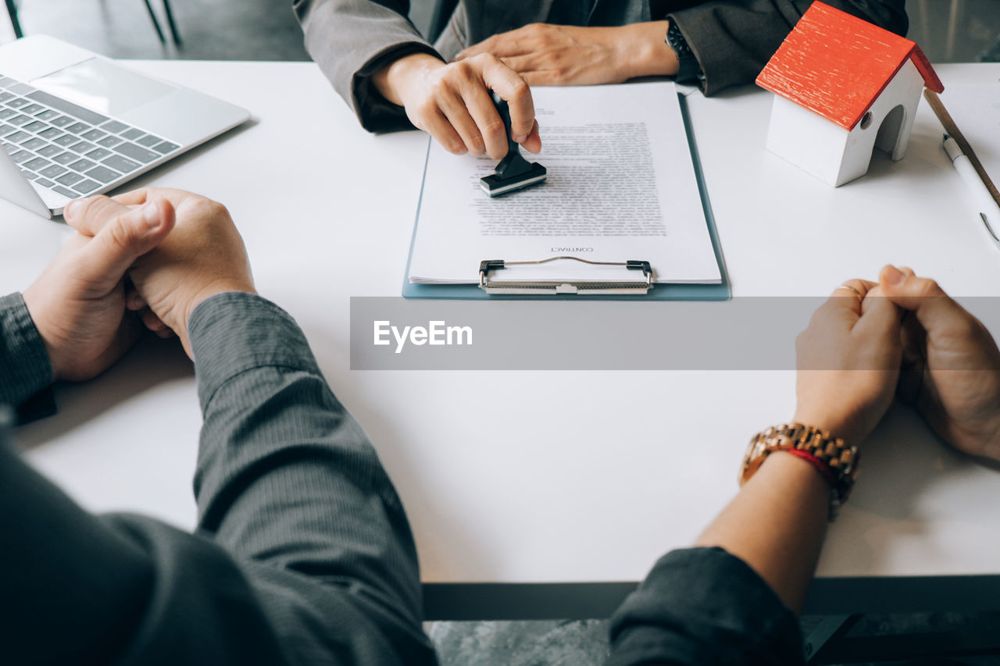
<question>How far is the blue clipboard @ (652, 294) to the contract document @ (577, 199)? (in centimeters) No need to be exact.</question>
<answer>My estimate is 11 centimetres.</answer>
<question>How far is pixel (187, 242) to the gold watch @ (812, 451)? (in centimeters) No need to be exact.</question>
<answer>My estimate is 41 centimetres.</answer>
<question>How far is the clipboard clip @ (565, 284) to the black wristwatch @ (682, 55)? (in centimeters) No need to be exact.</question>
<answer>My estimate is 32 centimetres.</answer>
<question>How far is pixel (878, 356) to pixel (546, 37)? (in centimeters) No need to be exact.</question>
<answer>My estimate is 46 centimetres.</answer>
